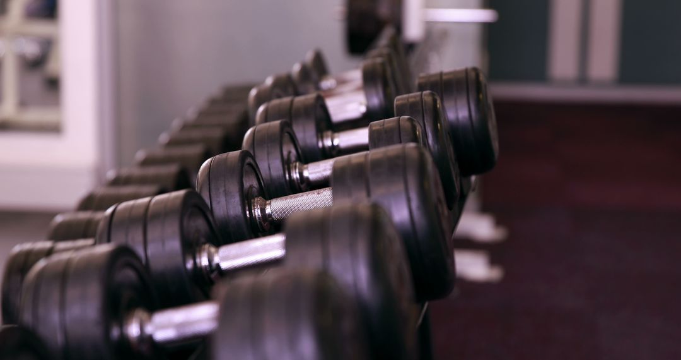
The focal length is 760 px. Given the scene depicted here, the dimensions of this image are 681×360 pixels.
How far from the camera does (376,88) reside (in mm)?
1519

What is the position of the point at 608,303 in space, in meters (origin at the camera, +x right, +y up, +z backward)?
(0.93, -0.43, -2.65)

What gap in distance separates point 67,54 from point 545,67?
5.26m

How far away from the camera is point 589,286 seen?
281 centimetres

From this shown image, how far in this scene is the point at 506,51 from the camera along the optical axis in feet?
24.3

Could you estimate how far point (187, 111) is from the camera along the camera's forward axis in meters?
3.81

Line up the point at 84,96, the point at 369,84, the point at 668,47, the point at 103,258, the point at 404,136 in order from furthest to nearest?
the point at 668,47 > the point at 84,96 > the point at 369,84 > the point at 404,136 > the point at 103,258

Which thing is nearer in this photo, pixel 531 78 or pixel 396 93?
pixel 396 93

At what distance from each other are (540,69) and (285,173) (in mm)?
6689

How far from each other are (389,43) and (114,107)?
184 cm

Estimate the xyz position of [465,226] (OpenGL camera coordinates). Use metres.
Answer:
(0.57, -0.21, -3.52)

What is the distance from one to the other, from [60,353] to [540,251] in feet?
8.97

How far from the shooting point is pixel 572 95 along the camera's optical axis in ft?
24.1

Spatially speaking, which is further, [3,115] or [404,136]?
[3,115]

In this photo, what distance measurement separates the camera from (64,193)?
3.32m

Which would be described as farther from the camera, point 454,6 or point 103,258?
point 454,6

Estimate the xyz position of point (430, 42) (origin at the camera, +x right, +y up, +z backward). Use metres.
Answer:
(0.38, 0.59, -3.26)

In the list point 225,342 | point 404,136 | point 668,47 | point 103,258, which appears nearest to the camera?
point 225,342

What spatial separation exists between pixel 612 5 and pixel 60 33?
5.49 meters

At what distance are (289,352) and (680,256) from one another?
115 inches

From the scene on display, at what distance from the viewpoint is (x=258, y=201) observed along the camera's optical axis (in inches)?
42.5

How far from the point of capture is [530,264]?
3.08 metres

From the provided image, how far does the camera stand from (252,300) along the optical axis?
608 mm
